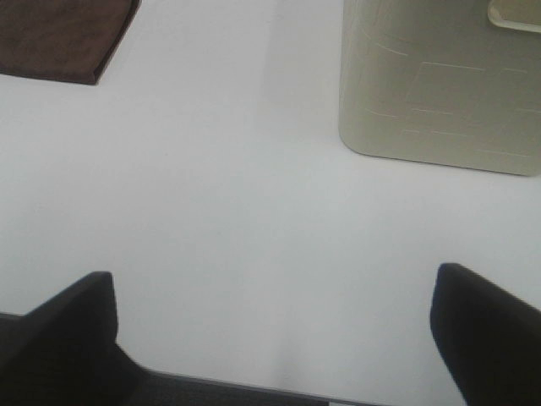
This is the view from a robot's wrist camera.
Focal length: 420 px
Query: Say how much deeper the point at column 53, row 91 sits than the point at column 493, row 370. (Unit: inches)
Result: 14.4
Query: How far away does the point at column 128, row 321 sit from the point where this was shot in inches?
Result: 12.8
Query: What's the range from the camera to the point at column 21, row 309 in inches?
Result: 12.9
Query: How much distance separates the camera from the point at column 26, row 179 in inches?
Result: 15.5
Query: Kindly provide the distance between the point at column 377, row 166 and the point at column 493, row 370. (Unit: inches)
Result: 13.2
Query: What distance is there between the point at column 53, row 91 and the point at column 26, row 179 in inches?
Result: 4.6
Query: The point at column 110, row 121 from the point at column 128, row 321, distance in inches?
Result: 8.4
